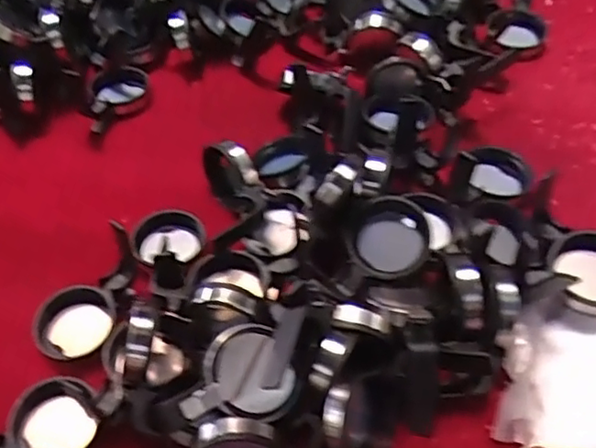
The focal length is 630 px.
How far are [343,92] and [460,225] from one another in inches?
7.10

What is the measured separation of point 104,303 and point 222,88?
317 millimetres

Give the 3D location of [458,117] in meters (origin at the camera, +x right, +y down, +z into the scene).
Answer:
(0.176, -0.119, 0.724)

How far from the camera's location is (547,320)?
581 millimetres

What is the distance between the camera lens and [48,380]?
0.503 meters

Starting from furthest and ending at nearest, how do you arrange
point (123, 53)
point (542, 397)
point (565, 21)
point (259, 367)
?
point (565, 21), point (123, 53), point (542, 397), point (259, 367)

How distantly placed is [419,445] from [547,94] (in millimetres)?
457

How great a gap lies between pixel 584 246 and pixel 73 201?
0.485 meters

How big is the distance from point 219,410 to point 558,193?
0.406 m

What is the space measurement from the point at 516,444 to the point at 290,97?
40.3 centimetres

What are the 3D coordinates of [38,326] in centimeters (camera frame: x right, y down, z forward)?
(-22.9, 9.0, 53.8)

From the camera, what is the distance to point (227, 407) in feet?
1.476

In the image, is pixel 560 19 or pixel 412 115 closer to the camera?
pixel 412 115

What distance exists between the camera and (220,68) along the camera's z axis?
748 millimetres

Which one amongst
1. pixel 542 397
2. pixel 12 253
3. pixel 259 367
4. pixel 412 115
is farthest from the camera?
pixel 412 115

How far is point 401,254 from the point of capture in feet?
1.880

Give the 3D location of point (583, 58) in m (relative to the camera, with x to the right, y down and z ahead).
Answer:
(0.331, -0.194, 0.777)

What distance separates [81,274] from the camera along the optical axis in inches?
23.17

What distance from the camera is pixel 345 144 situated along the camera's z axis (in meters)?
0.668

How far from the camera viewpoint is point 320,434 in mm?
478

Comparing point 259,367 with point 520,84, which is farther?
point 520,84

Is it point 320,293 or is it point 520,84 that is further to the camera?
point 520,84

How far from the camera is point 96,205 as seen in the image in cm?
64.6
